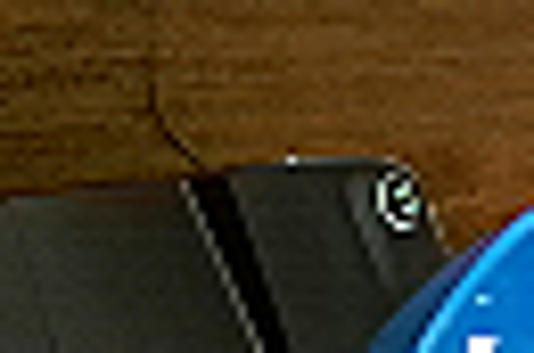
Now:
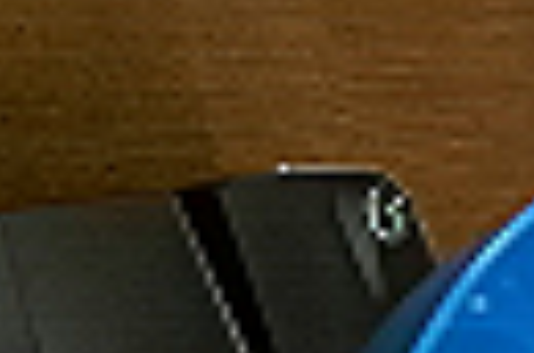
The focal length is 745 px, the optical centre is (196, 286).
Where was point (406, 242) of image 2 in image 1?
[414, 228]
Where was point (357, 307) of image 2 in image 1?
[364, 290]
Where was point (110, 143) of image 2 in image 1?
[119, 131]
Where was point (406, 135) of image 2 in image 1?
[414, 122]
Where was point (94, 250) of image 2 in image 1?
[105, 237]
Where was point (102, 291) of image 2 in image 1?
[114, 278]
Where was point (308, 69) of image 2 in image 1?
[316, 56]
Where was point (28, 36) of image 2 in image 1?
[37, 24]
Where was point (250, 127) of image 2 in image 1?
[258, 114]
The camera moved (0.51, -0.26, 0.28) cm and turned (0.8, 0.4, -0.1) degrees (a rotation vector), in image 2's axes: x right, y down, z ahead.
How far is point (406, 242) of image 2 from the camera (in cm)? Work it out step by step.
Match in image 1: (414, 228)
Lens distortion: small
With the camera's turn undone = (414, 228) rotated by (-0.8, -0.4, 0.1) degrees = (408, 239)
Disparity in y = 239 − 242 = -3 px, too small to triangulate
Depth ≈ 70.8 cm
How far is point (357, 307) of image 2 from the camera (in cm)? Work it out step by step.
Match in image 1: (364, 290)
Lens distortion: small
With the camera's turn undone = (364, 290) rotated by (-0.8, -0.4, 0.1) degrees = (359, 301)
Disparity in y = 301 − 307 = -6 px, too small to triangulate
Depth ≈ 65.7 cm
